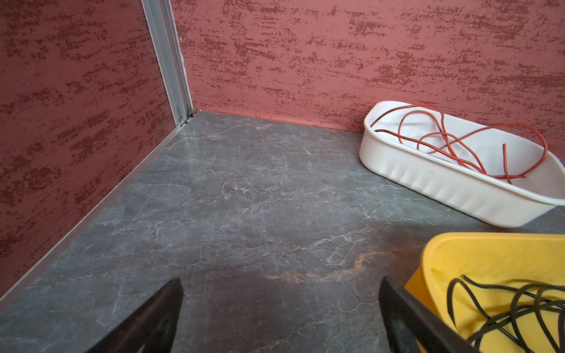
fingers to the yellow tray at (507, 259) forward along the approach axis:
0.071 m
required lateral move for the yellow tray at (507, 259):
right
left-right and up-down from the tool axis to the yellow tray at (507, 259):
right: 0.217 m, then down: 0.063 m
